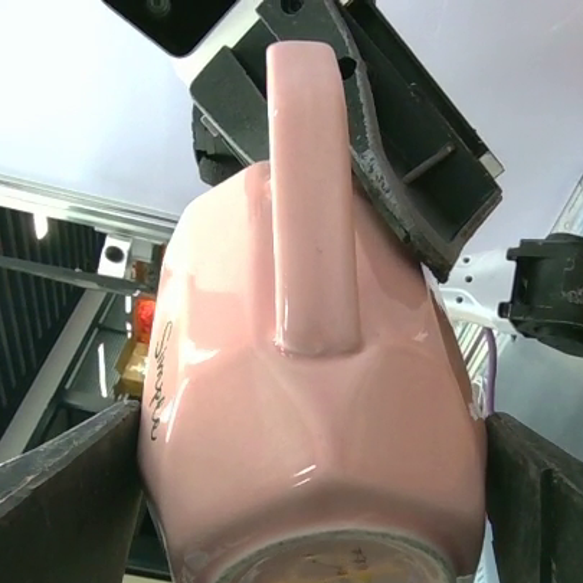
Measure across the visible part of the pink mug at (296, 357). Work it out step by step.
True size ≈ 6.5 cm
Endpoints: (145, 404), (442, 313)
Size in the image = √((442 − 145)² + (404 − 313)²) = 311 px
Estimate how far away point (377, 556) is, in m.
0.110
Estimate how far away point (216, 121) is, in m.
0.213
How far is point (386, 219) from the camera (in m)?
0.155
